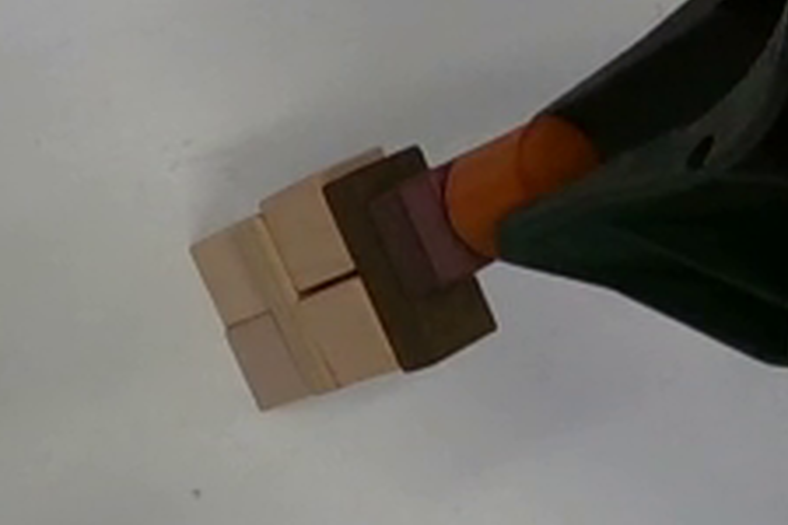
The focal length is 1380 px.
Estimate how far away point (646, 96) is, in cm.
33.2
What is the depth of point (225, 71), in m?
0.477
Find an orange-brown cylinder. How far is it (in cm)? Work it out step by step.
Pixel: (548, 155)
Endpoints: (456, 226), (568, 125)
Size in pixels = √((568 - 456)² + (226 - 125)²) = 151 px
Physical size ≈ 3.8 cm
Distance = focal length × physical size / size in pixels = 1380 × 3.8 / 151 = 34.7 cm
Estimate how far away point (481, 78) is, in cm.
54.3
